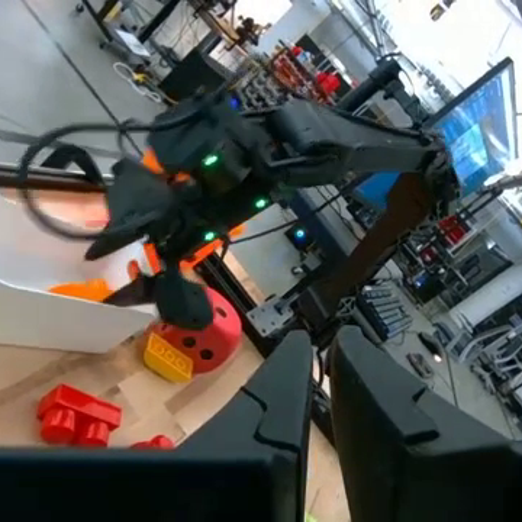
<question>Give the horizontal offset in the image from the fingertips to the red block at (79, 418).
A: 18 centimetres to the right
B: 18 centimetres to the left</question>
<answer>B</answer>
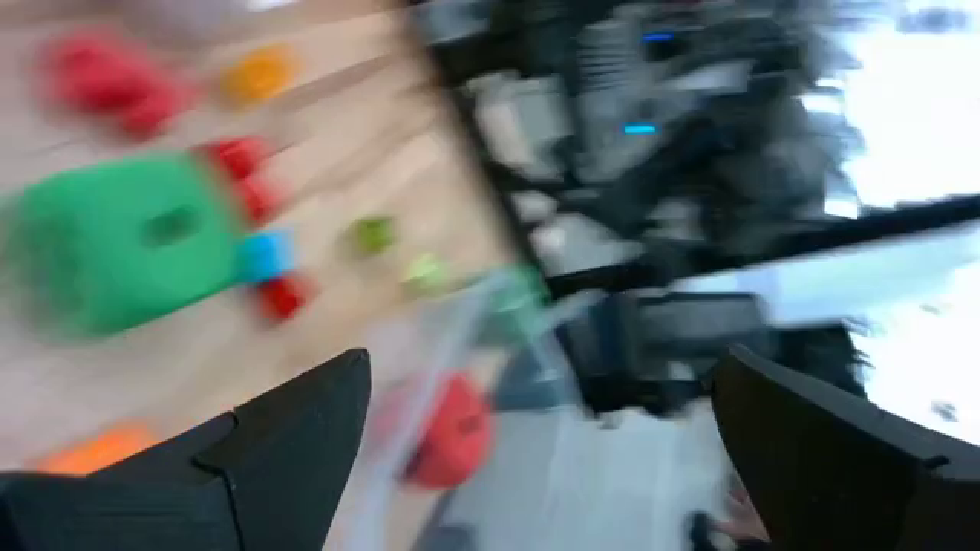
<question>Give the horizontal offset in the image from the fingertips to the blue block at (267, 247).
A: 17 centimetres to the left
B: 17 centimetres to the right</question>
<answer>A</answer>
